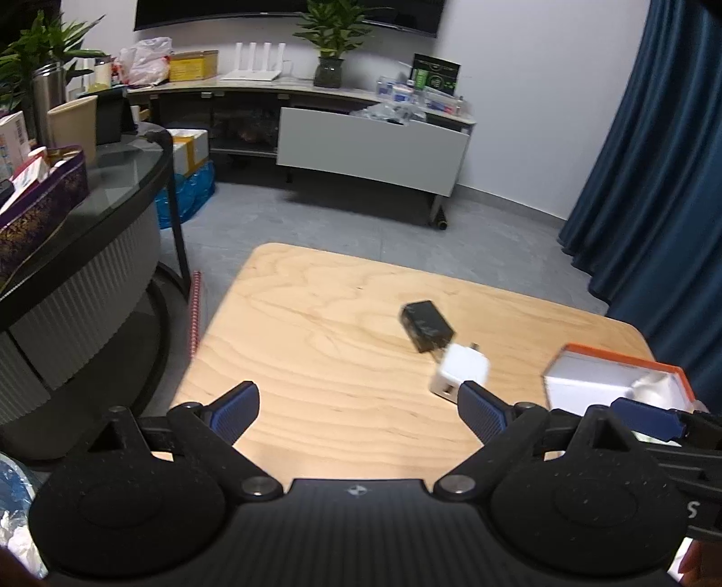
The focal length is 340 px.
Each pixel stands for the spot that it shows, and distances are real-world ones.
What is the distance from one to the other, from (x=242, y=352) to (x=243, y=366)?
12 mm

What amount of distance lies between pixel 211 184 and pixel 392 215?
606 millimetres

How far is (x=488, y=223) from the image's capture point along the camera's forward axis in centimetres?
119.5

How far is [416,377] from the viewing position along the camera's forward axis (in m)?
0.235

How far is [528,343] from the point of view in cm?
28.1

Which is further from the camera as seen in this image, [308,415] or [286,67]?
[286,67]

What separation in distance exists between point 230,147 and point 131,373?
0.761 m

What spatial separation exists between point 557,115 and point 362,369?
130.7 cm

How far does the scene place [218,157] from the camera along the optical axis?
1059mm

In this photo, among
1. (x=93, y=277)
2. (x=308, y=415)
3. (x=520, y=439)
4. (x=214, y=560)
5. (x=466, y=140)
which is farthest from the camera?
(x=466, y=140)

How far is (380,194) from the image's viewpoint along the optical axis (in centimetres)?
116.8

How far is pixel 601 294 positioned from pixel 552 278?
0.747 ft

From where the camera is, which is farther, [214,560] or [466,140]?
[466,140]

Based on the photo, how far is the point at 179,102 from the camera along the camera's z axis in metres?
0.801

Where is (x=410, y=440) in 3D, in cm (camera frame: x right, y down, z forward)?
(3.1, 8.1, 19.8)

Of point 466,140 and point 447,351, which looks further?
point 466,140

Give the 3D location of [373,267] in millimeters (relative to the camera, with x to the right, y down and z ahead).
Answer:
(12, -40, 318)

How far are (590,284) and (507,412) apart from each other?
1.244 metres

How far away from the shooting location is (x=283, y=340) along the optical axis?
237 mm

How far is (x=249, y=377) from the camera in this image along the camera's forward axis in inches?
8.26

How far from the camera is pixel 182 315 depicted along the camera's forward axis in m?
0.625

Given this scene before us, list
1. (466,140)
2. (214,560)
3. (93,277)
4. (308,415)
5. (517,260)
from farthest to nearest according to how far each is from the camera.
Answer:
(517,260) > (466,140) > (93,277) > (308,415) > (214,560)

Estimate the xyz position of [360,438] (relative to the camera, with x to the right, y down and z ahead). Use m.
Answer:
(0.000, 0.078, 0.194)
